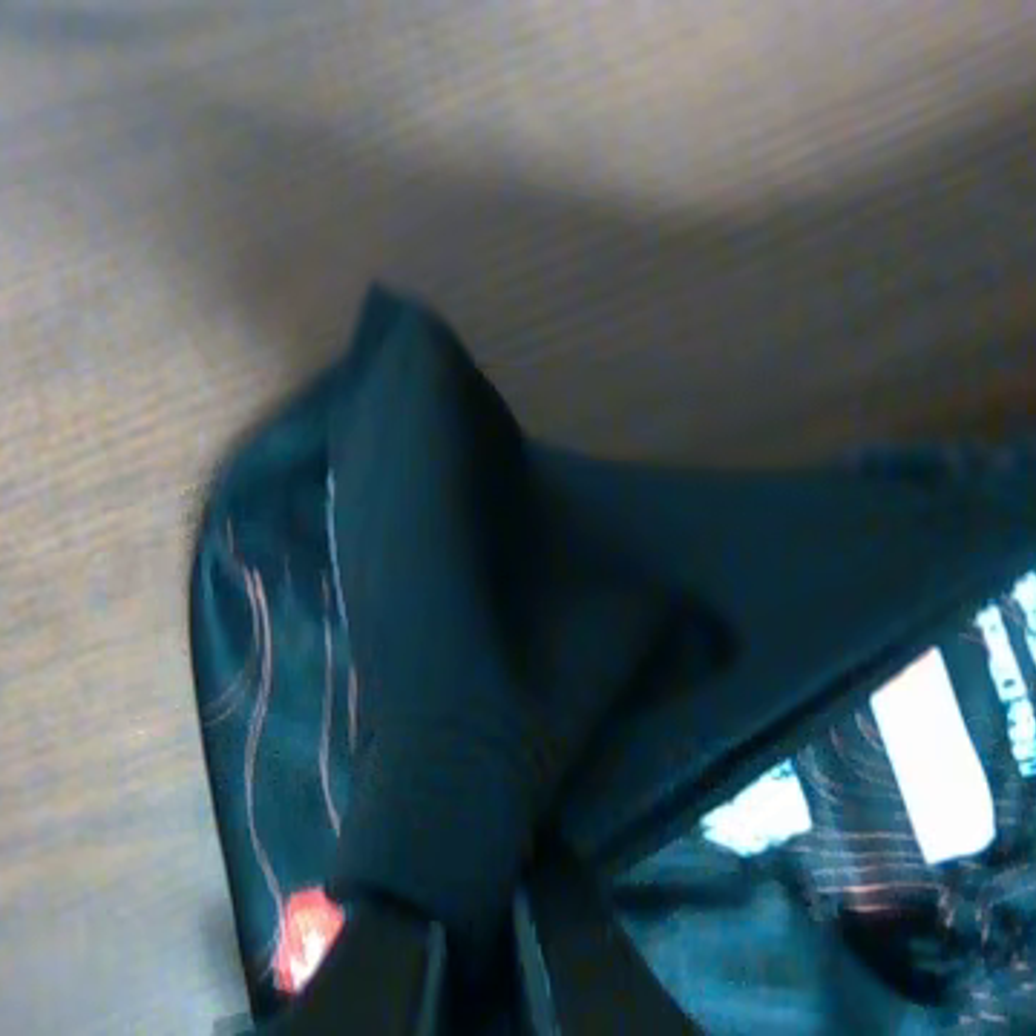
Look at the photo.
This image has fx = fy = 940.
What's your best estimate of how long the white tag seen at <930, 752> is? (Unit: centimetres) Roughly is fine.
~6 centimeters
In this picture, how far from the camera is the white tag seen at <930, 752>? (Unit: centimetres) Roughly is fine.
~28 centimeters
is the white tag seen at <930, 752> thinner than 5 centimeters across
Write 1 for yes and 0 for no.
1
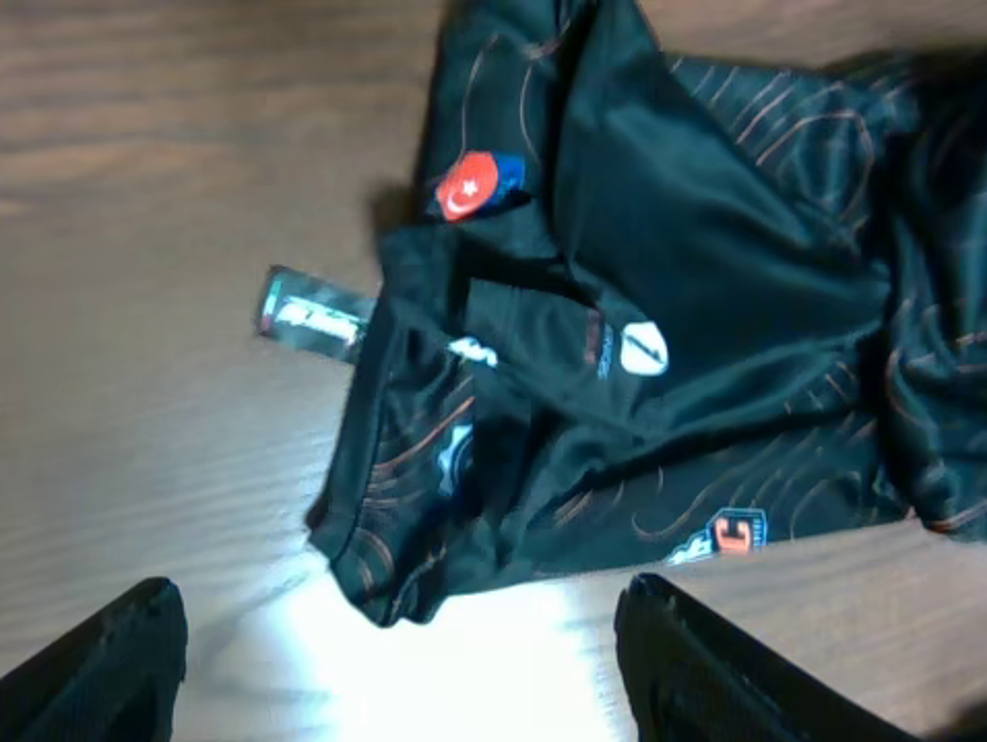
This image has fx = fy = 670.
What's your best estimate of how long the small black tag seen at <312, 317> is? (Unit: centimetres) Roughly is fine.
~5 centimeters
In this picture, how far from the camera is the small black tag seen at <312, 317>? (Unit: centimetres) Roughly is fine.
~29 centimeters
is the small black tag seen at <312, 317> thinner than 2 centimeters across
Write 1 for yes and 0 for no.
0
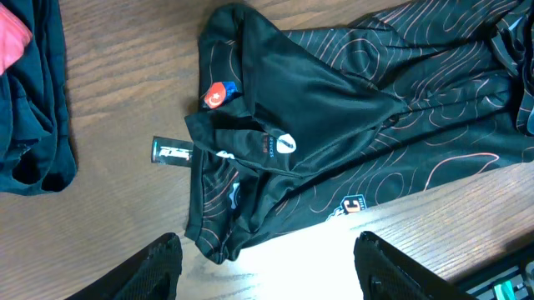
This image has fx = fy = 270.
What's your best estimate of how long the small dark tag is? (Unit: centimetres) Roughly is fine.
~4 centimeters
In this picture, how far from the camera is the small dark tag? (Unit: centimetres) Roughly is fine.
~31 centimeters
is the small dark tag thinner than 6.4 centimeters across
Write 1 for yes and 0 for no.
1
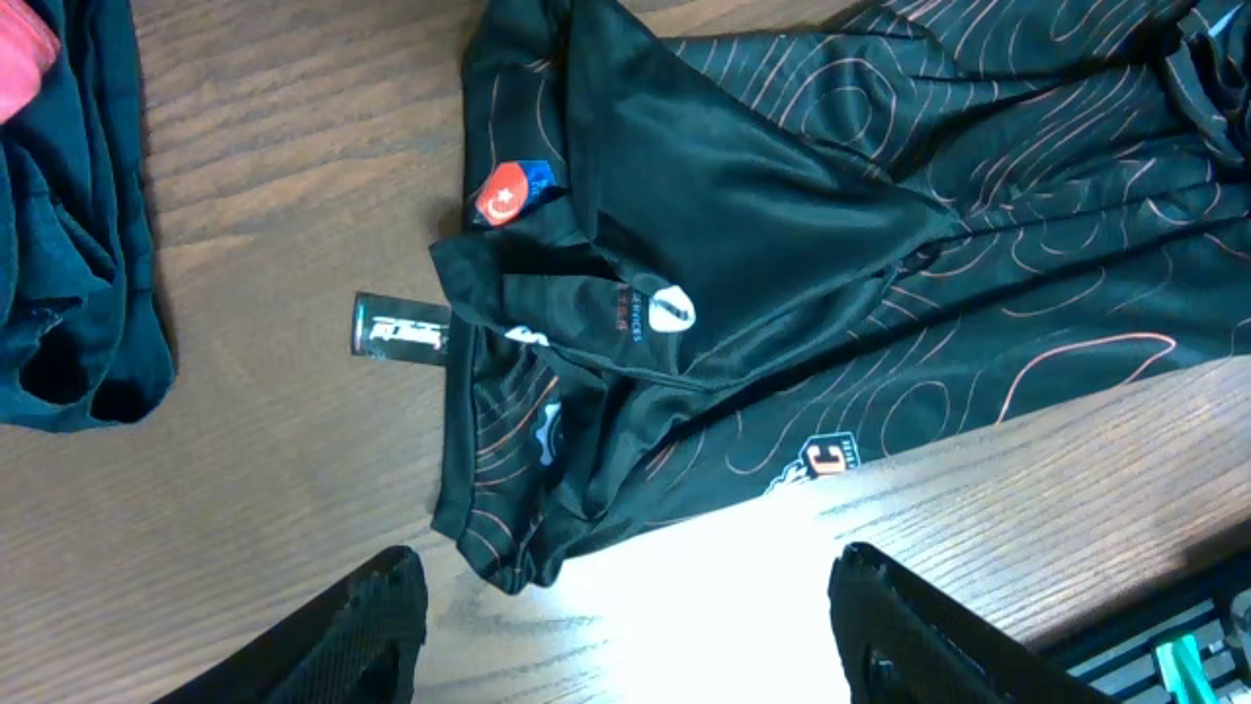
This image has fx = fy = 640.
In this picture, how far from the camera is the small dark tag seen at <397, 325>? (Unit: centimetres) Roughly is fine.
~31 centimeters
